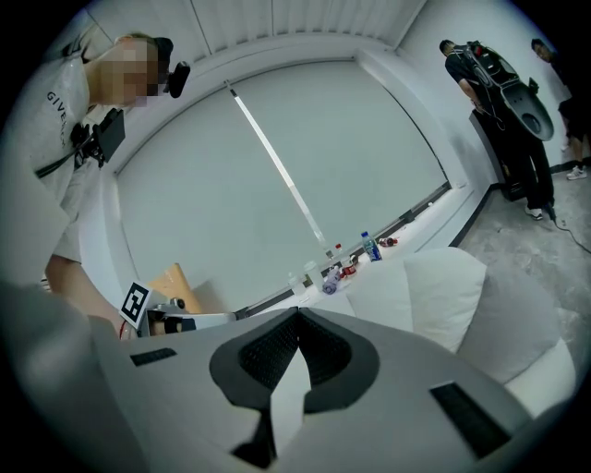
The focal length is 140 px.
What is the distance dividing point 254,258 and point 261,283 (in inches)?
7.87

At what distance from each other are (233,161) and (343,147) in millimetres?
948

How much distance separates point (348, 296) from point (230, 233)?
907mm

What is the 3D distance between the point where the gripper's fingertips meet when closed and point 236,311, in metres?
1.167

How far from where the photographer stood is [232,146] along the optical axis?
1.006 meters

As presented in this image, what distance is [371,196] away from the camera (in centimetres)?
106.7

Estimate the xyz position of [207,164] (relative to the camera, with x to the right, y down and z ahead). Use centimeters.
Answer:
(-77.0, -62.8, 99.5)

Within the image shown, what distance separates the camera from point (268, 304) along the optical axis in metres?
1.088

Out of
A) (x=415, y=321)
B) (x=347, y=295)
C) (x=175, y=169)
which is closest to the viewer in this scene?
(x=415, y=321)

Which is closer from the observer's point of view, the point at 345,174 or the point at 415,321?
the point at 415,321

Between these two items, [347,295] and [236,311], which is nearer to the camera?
[347,295]

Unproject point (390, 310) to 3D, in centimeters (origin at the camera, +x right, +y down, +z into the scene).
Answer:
(31.1, 24.4, 38.7)

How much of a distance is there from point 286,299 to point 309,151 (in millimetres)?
1213

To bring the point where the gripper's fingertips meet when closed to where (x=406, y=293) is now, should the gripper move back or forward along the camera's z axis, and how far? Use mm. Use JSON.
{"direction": "forward", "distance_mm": 266}

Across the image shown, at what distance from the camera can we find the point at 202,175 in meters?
0.994

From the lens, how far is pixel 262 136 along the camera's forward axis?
1.017m

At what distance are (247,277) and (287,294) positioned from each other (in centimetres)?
35.2

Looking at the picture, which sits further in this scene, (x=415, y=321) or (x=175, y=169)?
(x=175, y=169)

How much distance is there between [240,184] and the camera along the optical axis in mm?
1009

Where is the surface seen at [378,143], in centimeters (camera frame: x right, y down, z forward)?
(77.8, -91.1, 108.4)

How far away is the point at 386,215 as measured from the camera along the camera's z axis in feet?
3.528

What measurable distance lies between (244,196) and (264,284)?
69.1 centimetres

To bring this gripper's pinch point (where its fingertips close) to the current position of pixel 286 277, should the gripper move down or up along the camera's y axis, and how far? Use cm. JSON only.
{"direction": "down", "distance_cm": 24.5}

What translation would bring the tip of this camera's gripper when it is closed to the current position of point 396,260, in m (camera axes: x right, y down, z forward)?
(0.368, 0.026, 0.336)

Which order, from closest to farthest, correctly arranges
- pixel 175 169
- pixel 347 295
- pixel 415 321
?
pixel 415 321 < pixel 347 295 < pixel 175 169

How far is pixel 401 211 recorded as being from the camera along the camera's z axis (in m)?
1.087

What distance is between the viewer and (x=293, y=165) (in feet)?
3.378
